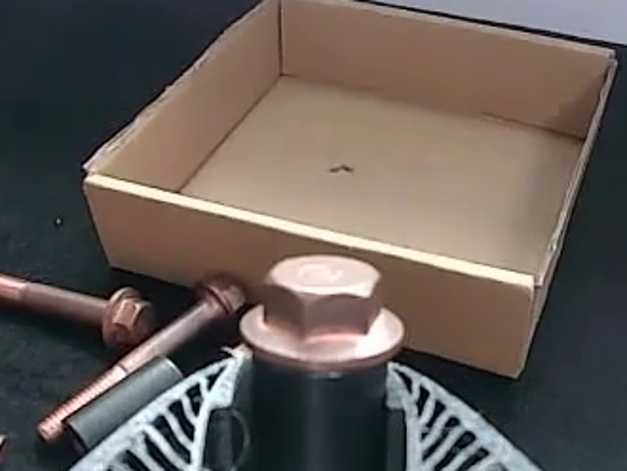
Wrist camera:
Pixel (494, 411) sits 27.6 cm from the camera.
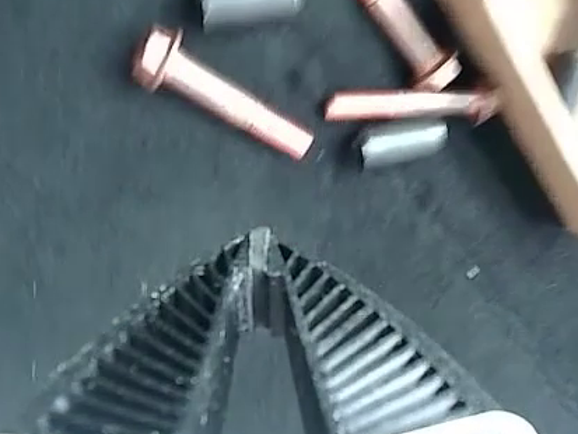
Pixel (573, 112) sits 25.0 cm from the camera.
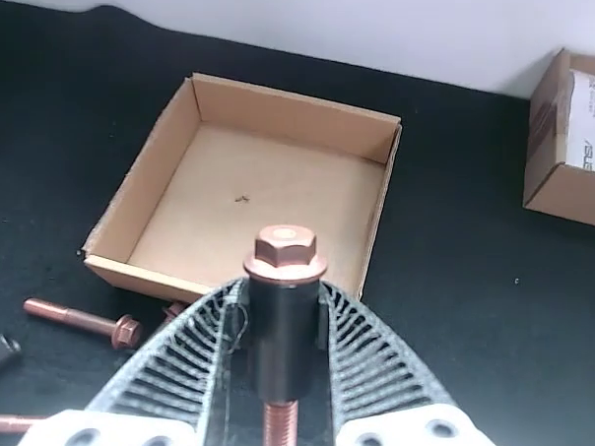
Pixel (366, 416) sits 8.2 cm from the camera.
